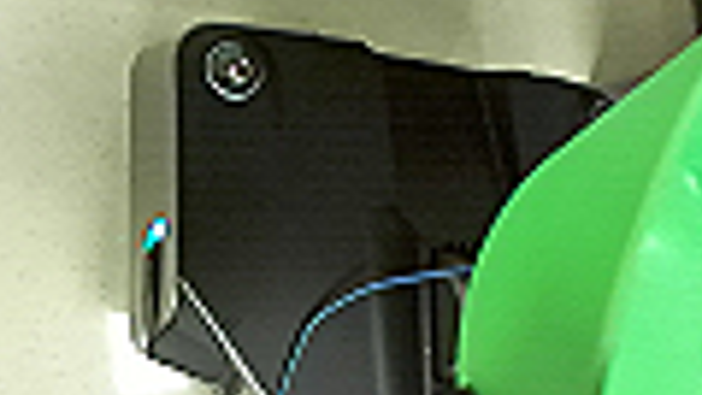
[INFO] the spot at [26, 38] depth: 729 millimeters
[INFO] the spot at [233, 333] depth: 472 millimeters
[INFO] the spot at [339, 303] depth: 507 millimeters
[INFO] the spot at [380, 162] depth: 560 millimeters
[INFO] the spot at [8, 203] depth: 707 millimeters
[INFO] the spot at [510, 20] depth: 1090 millimeters
